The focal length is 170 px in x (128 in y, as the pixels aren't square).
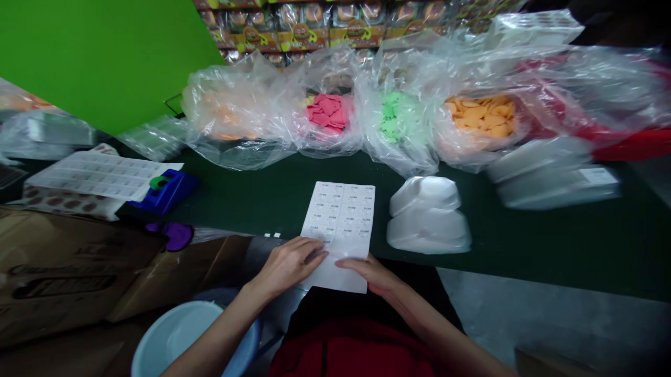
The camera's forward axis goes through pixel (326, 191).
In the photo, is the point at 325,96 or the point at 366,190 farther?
the point at 325,96

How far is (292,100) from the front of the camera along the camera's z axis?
540 mm

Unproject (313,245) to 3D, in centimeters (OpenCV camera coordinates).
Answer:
(-2.5, 14.2, 32.8)

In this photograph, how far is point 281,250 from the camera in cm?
29.9

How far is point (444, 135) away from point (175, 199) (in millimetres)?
756

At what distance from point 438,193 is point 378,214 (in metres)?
0.155

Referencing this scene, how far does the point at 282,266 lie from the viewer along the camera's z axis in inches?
11.07

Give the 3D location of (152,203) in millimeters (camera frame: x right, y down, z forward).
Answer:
(-452, 44, 434)

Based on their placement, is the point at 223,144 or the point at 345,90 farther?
the point at 345,90

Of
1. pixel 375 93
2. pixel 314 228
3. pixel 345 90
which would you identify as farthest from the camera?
pixel 345 90

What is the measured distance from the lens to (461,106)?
1.897 ft

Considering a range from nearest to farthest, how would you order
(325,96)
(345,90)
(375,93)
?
1. (375,93)
2. (325,96)
3. (345,90)

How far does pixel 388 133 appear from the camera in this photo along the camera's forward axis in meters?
0.543

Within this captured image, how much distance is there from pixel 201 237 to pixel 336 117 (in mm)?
781

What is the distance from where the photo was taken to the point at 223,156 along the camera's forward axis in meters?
0.559

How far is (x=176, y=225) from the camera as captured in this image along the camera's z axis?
0.630 metres

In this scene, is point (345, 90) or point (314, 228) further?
point (345, 90)

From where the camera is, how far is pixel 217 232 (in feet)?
2.201

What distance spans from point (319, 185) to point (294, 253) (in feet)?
0.824

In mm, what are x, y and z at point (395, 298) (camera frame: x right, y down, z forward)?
(118, 241, 281)

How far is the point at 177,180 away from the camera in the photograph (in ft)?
1.477

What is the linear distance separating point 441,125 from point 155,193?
2.567 ft

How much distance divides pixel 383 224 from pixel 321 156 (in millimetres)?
306
